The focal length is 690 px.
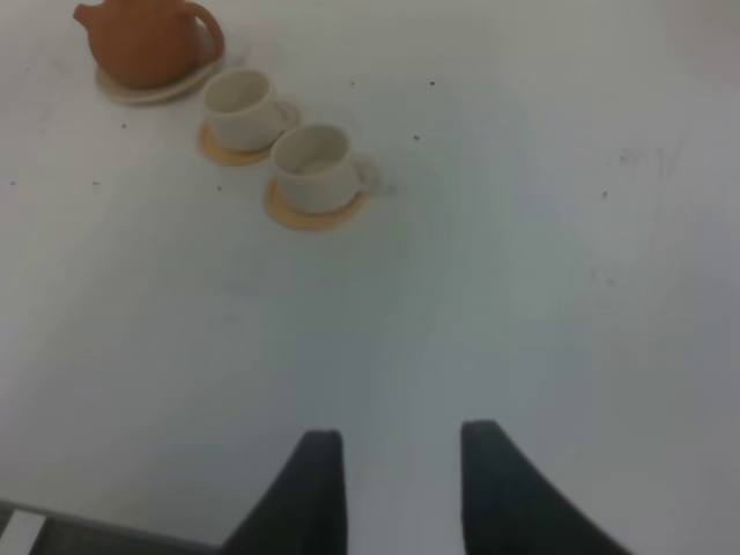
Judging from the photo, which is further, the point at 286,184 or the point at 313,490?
the point at 286,184

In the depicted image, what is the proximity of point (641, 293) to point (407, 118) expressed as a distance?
8.89 inches

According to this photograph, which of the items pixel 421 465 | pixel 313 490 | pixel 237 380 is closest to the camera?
pixel 313 490

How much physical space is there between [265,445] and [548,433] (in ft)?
0.481

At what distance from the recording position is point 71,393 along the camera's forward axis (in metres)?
0.411

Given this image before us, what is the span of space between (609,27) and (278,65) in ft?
0.908

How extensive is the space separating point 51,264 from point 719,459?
0.425 metres

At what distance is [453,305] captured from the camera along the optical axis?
412mm

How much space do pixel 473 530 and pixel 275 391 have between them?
0.959 feet

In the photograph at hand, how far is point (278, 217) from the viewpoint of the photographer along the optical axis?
48.2 cm

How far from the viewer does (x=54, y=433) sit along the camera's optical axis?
1.296 feet

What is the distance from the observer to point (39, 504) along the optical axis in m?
0.367

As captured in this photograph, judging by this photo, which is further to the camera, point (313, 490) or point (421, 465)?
point (421, 465)

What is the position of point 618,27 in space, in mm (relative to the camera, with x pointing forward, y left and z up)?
(569, -203, 206)

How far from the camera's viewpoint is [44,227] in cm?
51.1

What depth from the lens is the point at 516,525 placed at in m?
0.084

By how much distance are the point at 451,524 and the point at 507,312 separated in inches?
5.03

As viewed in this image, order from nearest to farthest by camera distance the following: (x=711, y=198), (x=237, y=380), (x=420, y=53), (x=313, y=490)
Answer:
(x=313, y=490), (x=237, y=380), (x=711, y=198), (x=420, y=53)

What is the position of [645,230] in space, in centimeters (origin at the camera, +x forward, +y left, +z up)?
(42.8, -17.0, 3.1)

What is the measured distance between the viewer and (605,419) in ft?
1.157

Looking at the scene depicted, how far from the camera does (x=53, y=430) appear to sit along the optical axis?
1.300 ft

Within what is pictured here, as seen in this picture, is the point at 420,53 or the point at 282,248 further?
the point at 420,53

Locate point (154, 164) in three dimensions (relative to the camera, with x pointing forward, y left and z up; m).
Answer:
(0.541, 0.165, 0.090)
